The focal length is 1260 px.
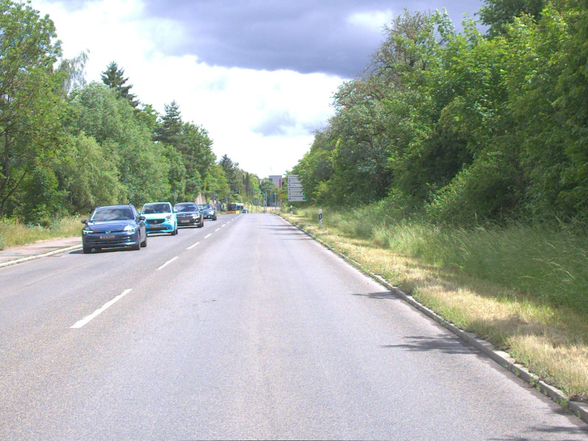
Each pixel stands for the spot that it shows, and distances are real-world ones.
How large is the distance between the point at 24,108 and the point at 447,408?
2027 inches

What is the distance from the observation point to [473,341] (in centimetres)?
1337

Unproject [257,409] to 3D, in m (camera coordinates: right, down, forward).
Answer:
(-0.27, 1.37, 9.19)

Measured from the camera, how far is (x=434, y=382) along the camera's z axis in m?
10.6

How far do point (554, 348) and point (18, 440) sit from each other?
17.7 ft

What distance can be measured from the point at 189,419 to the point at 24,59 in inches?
1973

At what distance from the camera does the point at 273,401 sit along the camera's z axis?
9.51 meters

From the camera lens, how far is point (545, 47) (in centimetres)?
3040

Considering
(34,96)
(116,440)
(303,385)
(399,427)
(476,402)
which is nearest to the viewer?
(116,440)

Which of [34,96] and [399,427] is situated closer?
[399,427]

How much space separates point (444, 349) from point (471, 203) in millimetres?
24656

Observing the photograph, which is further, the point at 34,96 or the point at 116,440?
the point at 34,96

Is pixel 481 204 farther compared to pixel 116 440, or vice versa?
pixel 481 204

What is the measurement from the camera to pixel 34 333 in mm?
14243

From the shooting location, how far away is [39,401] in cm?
946

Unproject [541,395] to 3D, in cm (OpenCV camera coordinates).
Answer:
(194, 136, 989)

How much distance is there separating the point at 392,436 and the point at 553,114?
22.9m

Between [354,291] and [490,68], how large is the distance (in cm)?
2037

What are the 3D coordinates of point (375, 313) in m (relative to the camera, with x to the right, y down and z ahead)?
(1.09, 1.24, 16.97)

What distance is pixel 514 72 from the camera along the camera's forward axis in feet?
131

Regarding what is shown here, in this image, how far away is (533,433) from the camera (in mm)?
8413

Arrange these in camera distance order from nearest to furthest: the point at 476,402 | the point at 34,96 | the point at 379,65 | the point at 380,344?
the point at 476,402 → the point at 380,344 → the point at 34,96 → the point at 379,65

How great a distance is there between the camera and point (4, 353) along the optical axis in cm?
1245
